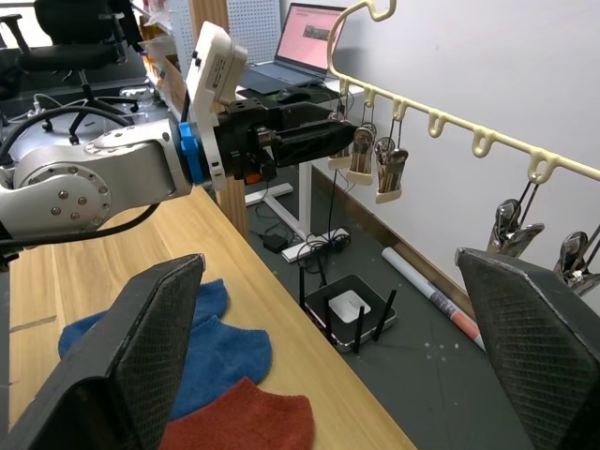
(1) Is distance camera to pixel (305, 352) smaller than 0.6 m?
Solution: yep
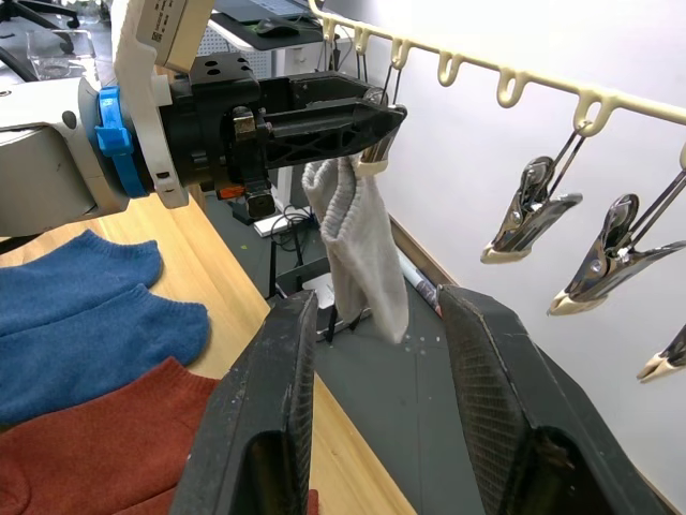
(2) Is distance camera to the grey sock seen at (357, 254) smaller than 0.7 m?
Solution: yep
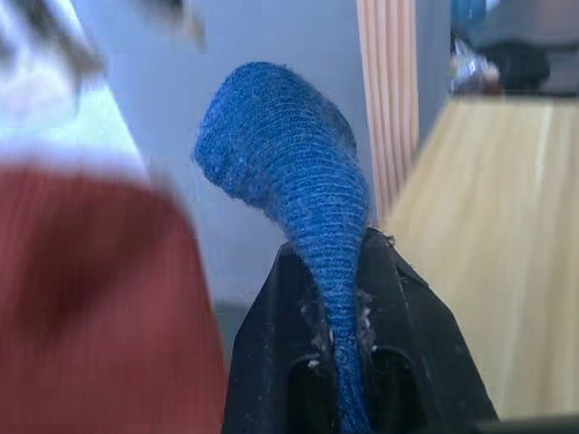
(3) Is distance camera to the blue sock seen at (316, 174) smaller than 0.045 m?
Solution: nope
